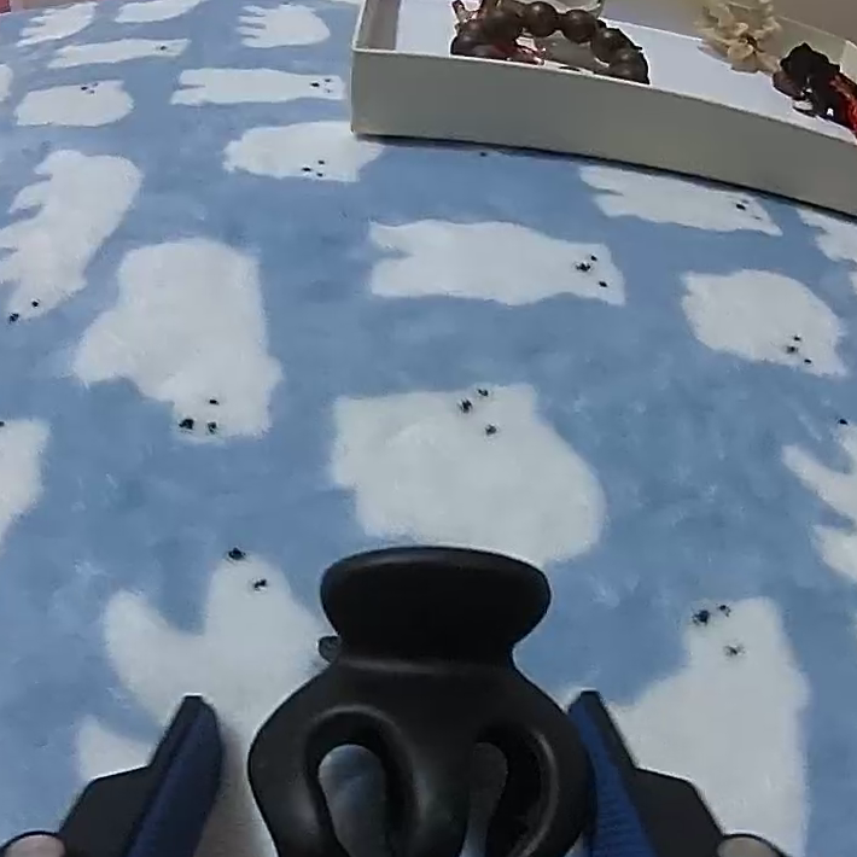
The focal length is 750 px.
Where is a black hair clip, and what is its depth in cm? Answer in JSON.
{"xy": [419, 742], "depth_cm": 9.4}
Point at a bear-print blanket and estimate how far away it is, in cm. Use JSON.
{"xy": [196, 326], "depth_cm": 18.5}
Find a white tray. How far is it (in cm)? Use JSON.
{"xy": [691, 121], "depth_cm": 23.3}
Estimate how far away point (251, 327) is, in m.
0.185
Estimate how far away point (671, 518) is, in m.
0.156
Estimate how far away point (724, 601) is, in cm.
14.4
